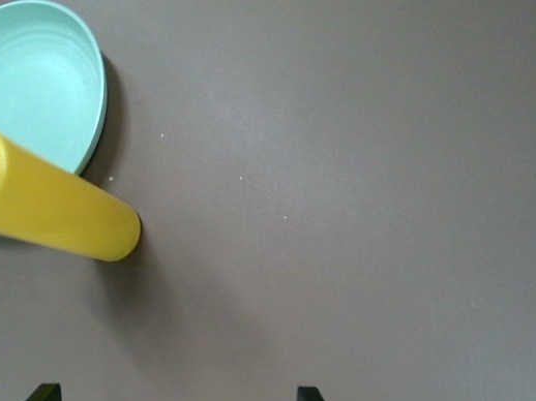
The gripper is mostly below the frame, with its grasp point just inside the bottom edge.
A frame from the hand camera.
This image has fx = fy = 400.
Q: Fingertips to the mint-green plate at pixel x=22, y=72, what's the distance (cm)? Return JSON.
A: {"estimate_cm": 33.4}
